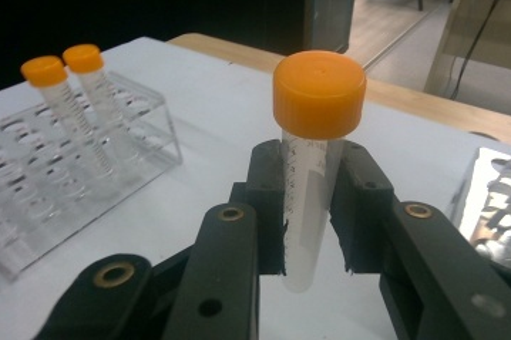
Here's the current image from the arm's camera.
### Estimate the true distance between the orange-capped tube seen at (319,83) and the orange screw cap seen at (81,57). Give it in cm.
20.0

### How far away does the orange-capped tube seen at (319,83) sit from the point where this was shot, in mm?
58

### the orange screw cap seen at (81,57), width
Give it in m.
0.021

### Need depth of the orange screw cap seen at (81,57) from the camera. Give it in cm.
19.5

